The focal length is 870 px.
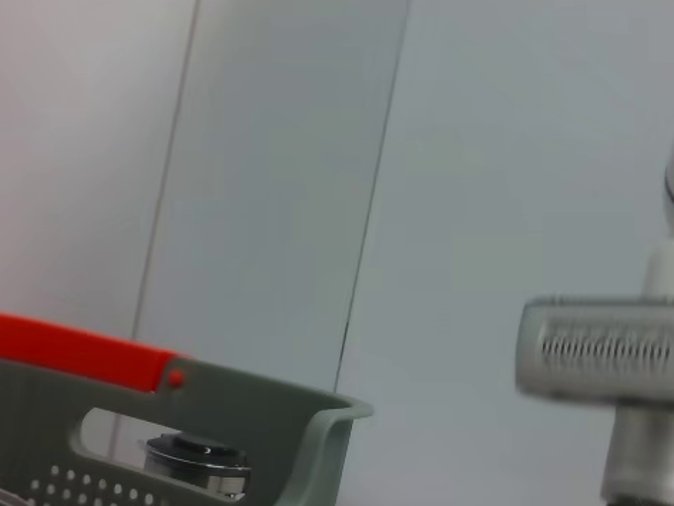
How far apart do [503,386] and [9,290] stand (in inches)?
21.95

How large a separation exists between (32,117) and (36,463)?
0.210m

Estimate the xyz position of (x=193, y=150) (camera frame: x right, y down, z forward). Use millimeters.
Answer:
(-114, -81, 694)

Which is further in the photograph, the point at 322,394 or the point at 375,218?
the point at 375,218

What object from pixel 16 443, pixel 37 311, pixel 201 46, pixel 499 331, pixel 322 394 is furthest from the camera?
pixel 499 331

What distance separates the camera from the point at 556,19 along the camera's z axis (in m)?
0.960

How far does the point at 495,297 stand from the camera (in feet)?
3.113

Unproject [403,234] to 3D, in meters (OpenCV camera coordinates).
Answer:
(0.078, -0.021, 1.003)

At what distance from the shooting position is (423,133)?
1.009 meters

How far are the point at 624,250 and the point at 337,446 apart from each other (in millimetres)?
634

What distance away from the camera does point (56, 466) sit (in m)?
0.468

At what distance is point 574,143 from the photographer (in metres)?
0.937

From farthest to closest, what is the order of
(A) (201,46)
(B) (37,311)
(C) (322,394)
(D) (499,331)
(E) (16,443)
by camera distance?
(D) (499,331) → (A) (201,46) → (B) (37,311) → (E) (16,443) → (C) (322,394)

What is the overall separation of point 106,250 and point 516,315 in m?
0.482

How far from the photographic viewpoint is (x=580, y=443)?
889 mm

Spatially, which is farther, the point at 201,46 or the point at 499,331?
the point at 499,331

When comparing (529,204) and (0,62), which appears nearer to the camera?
(0,62)

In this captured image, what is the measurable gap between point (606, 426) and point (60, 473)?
1.951 feet

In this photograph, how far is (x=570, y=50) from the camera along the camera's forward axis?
0.950 m

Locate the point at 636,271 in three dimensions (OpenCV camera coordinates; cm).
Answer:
(30.7, 1.9, 89.1)

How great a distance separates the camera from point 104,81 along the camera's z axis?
0.594 m

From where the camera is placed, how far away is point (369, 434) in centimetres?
98.3

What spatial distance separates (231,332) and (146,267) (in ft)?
0.476
